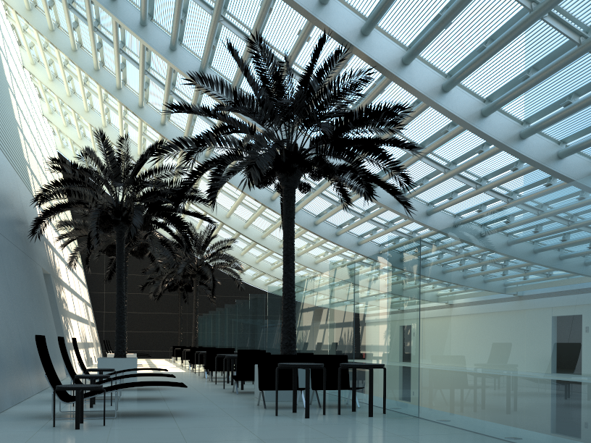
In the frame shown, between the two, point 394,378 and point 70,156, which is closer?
point 394,378

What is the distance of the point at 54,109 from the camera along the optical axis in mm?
35317

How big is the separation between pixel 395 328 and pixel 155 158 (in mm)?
5650

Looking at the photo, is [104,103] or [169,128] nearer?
[169,128]

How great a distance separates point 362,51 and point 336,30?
620 millimetres

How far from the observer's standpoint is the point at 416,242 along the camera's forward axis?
9336 mm

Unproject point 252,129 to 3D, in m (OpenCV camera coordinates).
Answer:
(-0.80, -1.68, 12.34)

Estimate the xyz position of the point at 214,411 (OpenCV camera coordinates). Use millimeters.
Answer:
(-1269, 2915, 9448)

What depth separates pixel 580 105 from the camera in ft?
38.5

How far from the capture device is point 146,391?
13322 millimetres

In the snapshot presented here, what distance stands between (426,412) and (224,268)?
75.8 feet

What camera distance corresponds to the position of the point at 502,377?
6941 millimetres

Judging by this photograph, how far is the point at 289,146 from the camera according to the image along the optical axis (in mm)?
12672

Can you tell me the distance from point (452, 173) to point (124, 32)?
36.0 ft

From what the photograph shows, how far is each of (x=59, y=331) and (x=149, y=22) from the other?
9593 mm

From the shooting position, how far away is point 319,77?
42.2ft

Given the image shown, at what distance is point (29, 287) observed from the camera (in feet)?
49.1

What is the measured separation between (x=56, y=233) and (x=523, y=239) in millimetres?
22657

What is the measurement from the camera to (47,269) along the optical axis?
1969 cm

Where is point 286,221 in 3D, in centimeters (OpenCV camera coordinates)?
(-18, 1, 1244)

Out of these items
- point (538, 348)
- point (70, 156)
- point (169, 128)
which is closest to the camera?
point (538, 348)

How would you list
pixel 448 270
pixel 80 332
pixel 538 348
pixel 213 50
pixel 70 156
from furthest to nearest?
pixel 70 156 > pixel 80 332 > pixel 213 50 > pixel 448 270 > pixel 538 348

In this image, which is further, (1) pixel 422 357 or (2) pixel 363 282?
(2) pixel 363 282
